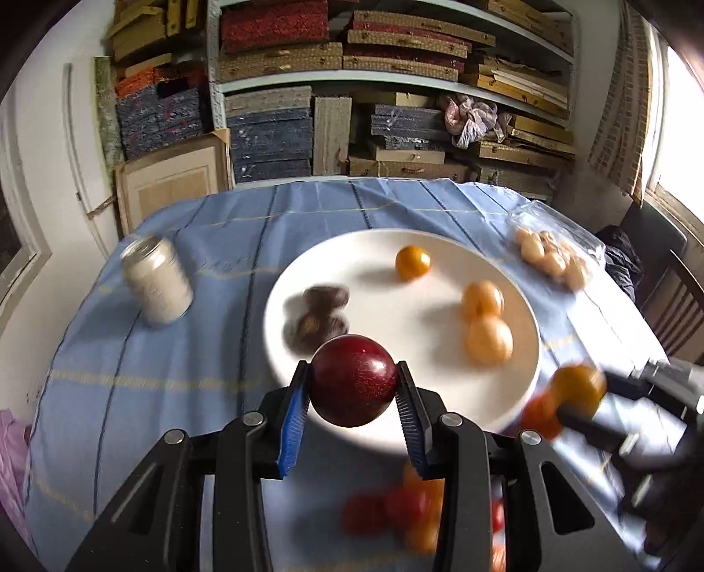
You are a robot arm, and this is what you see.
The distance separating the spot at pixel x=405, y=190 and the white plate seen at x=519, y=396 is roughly 46.8cm.
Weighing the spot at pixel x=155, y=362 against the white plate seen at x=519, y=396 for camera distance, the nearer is the white plate seen at x=519, y=396.
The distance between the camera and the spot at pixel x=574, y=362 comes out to 22.2cm.
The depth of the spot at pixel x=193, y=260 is 32.7cm.
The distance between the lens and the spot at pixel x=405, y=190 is 52.6cm.
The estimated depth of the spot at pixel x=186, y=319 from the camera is 25.7cm.
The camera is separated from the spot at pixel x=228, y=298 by 28.4cm.
